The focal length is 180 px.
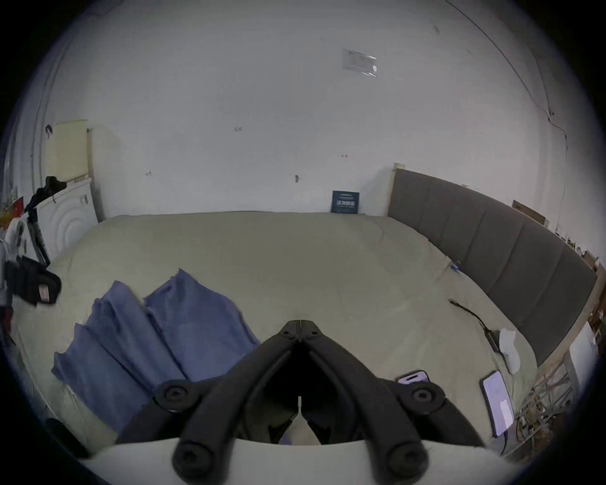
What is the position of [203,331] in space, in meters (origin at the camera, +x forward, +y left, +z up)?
(0.293, 0.198, -0.175)

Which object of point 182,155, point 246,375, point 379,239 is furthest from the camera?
point 182,155

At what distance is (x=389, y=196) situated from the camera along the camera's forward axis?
1006 mm

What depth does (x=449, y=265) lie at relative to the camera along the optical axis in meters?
0.492

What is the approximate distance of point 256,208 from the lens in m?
1.031

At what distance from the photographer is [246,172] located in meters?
0.930

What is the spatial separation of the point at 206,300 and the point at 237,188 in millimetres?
766

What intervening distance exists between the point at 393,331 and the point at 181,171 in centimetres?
123.1

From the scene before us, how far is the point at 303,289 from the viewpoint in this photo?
43.5 centimetres

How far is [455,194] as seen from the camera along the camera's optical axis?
51.3 centimetres

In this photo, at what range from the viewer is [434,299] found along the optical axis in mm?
387

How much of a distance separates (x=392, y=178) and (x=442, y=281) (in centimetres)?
76.0

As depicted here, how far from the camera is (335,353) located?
70 mm

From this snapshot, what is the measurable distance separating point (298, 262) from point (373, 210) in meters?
0.807

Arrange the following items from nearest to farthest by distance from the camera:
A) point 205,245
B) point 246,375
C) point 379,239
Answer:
point 246,375, point 205,245, point 379,239

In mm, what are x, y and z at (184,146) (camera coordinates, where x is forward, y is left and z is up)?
(801, 689, 559)

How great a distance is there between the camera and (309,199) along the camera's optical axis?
1.046m

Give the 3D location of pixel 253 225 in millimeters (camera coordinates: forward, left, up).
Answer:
(776, 221, 75)

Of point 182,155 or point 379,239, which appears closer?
point 379,239

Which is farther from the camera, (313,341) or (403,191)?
(403,191)

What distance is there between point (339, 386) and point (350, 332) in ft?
1.031

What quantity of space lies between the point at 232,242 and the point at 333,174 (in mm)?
697
